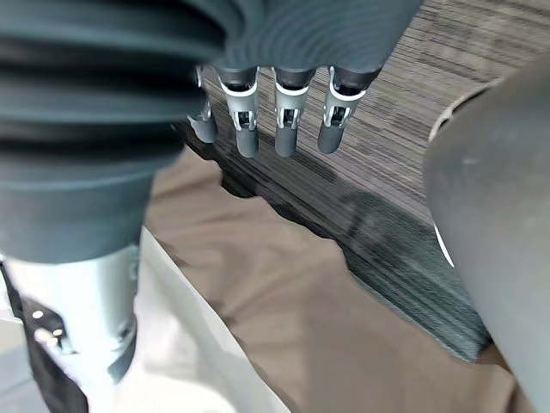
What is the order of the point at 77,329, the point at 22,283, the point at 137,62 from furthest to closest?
the point at 77,329, the point at 22,283, the point at 137,62

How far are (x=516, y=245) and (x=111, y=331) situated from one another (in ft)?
0.605

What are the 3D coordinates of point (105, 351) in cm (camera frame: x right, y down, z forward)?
(-7.4, 6.1, 11.8)

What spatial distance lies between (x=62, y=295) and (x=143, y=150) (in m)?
0.060

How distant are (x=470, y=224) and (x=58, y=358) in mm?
209

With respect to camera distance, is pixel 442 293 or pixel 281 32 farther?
pixel 442 293

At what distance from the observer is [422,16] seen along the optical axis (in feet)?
2.149

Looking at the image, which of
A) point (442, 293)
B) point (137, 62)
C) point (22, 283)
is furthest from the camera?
point (442, 293)

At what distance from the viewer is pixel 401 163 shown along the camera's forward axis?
2.250ft

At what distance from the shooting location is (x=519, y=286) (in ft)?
0.378

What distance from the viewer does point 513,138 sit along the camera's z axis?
0.119m

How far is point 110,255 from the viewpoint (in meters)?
0.077

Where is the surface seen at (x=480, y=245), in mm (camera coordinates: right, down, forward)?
(108, 15, 131)

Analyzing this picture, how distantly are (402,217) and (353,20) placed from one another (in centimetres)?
71.6

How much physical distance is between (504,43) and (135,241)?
85.4cm

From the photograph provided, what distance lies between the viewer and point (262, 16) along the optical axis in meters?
0.056

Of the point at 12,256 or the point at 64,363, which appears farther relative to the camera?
the point at 64,363

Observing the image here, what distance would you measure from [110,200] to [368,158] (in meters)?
0.758

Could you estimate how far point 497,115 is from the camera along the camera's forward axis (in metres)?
0.128

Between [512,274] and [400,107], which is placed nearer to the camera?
[512,274]

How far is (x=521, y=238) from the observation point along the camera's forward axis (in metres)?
0.114

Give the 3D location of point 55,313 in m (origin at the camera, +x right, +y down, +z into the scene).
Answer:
(-0.085, 0.039, 0.103)

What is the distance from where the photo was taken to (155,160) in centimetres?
6.3
